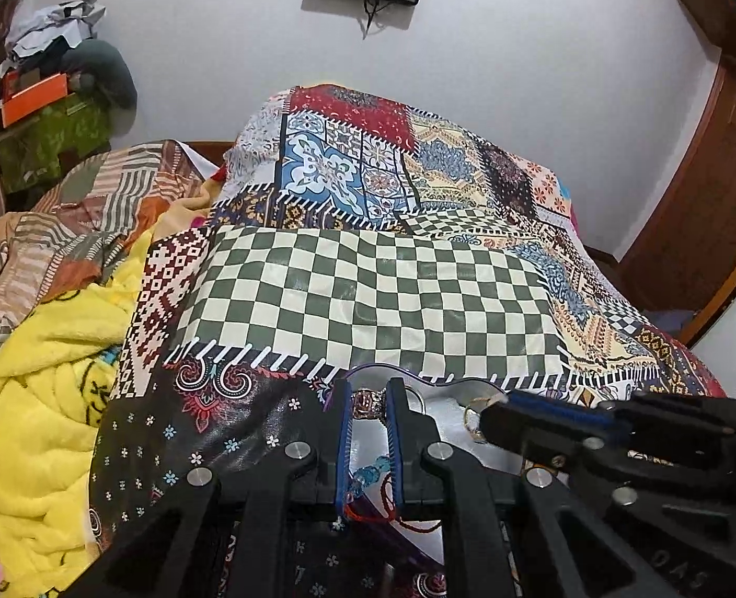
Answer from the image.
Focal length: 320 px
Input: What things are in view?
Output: Patterned covers, yellow blanket, tray of jewelry, black gripper
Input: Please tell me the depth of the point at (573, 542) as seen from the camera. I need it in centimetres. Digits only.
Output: 4.5
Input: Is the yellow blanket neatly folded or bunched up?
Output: The yellow blanket is bunched up.
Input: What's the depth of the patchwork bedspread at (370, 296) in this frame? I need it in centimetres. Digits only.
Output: 20.5
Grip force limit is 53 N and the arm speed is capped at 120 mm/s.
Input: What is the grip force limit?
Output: 53 N
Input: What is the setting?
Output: A room with a pale wall
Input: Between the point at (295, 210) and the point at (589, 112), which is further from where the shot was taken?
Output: point at (589, 112)
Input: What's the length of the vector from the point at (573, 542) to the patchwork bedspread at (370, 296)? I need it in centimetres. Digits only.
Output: 17.6
